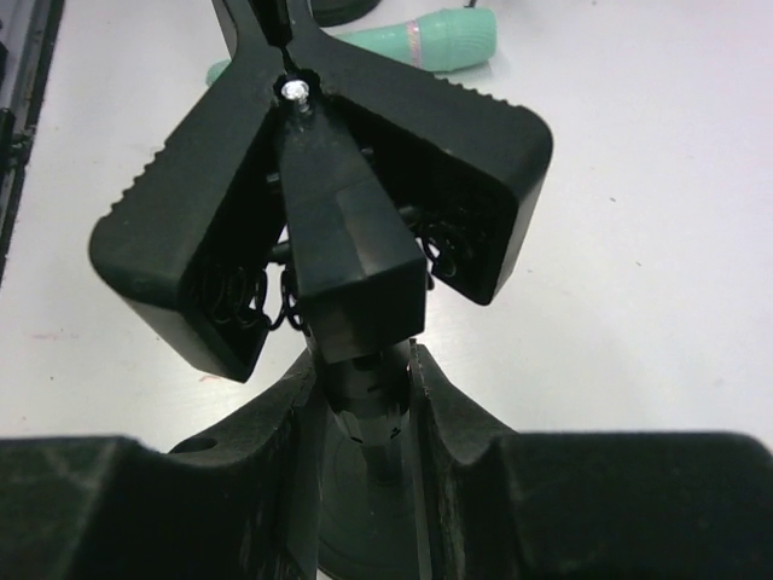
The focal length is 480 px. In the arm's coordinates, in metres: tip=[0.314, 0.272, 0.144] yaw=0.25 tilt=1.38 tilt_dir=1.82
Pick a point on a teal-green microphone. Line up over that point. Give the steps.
Teal-green microphone: at (447, 41)
Going straight down, the gripper lands at: (370, 355)
Offset right in the picture ≈ 0.053 m
Offset up in the picture ≈ 0.292 m
Picture right, in the arm's axes = (cos(yaw), sin(yaw)) = (cos(0.25), sin(0.25)) = (0.969, 0.247)
Picture up, in the arm's axes = (-sin(yaw), cos(yaw)) = (-0.247, 0.969)
Move = offset right × picture right + offset up × picture up = 0.053 × (0.969, 0.247) + 0.292 × (-0.247, 0.969) = (-0.021, 0.296) m
New position = tip + move = (0.314, 0.272) + (-0.021, 0.296) = (0.293, 0.568) m
Distance to move = √((-0.021)² + 0.296²) = 0.297 m
Lined up before the move (within 0.02 m)? 0.297 ≥ 0.02, so no
